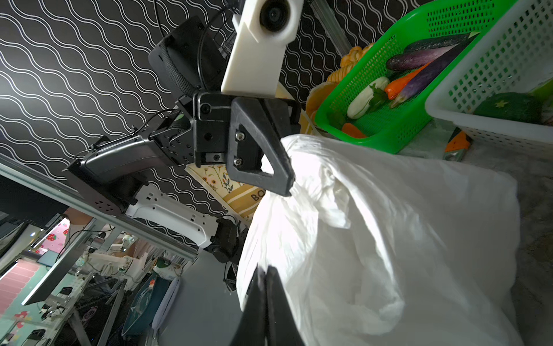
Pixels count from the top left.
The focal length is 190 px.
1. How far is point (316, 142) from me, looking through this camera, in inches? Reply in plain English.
Seen from the camera, point (316, 142) lies at a depth of 4.5 in.
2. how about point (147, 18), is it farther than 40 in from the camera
No
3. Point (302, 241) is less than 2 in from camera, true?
No
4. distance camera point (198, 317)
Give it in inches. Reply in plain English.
The camera sees point (198, 317) at a depth of 22.9 in.
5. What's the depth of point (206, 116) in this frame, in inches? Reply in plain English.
The z-distance from the camera to point (206, 116) is 6.0 in.
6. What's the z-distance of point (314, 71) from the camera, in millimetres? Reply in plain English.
Point (314, 71) is at a depth of 790 mm.
